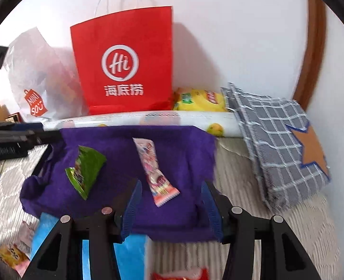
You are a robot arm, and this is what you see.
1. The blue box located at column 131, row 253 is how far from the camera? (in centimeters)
approximately 10.8cm
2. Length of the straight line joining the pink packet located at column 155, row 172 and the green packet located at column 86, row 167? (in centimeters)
approximately 11.4cm
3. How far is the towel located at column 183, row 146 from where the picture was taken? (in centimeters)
approximately 28.8cm
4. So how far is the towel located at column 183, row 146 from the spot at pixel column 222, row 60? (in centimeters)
approximately 27.8cm
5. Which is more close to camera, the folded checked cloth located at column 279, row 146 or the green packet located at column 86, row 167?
the green packet
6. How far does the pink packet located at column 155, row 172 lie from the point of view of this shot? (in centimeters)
approximately 22.3cm
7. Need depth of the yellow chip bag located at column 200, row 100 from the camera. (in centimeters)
approximately 36.4cm
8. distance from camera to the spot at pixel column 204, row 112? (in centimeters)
approximately 32.3cm
